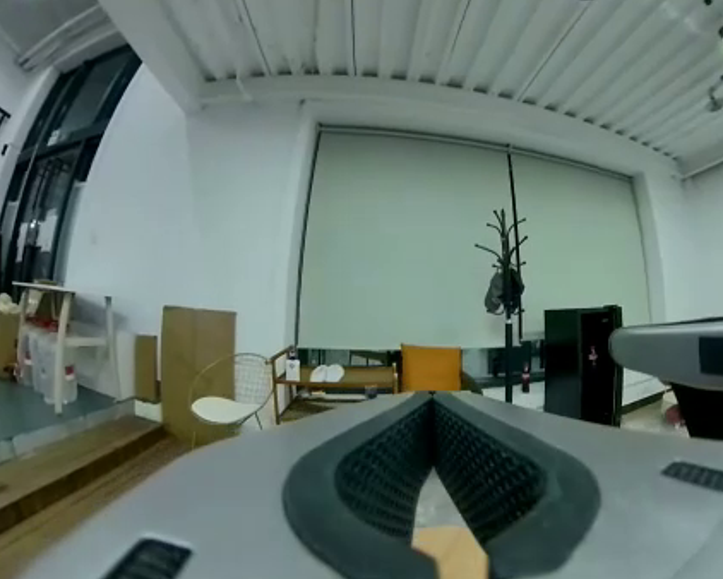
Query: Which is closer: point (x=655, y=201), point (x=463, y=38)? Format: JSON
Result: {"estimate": "point (x=463, y=38)"}
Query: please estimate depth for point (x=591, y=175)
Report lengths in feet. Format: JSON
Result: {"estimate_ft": 6.2}
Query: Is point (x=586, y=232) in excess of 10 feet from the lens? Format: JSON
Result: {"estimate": false}
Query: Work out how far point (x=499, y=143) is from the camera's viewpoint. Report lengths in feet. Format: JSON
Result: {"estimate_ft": 6.4}
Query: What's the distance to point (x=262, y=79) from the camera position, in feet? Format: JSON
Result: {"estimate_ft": 6.1}
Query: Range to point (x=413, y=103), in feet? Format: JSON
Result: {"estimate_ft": 5.8}
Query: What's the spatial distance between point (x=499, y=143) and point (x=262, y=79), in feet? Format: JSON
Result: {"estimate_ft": 7.3}
